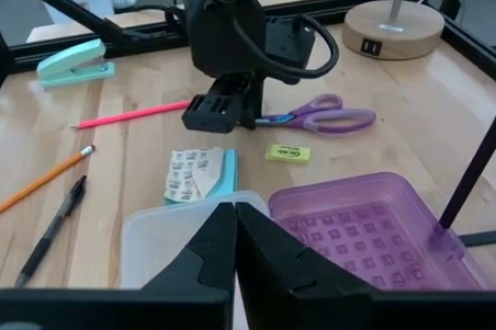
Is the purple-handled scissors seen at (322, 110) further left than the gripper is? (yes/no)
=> no
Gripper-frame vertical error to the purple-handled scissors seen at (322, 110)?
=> You'd move 4.9 cm down.
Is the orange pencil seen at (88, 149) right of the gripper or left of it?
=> I'm going with left.
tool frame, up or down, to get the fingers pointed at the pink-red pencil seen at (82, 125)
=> The gripper should go down.
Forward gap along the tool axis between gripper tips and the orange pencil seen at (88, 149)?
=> 32.6 cm or so.
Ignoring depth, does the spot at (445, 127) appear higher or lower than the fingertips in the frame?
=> In the frame, the spot at (445, 127) appears higher than the fingertips.
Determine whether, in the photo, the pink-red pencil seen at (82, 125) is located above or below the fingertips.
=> In the photo, the pink-red pencil seen at (82, 125) is above the fingertips.
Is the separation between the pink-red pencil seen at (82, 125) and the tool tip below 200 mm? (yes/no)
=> no
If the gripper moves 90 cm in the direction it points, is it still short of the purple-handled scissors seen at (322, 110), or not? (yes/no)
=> no
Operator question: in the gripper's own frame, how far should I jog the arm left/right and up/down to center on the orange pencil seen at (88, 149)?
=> Shift 15.0 cm left and 9.5 cm down.
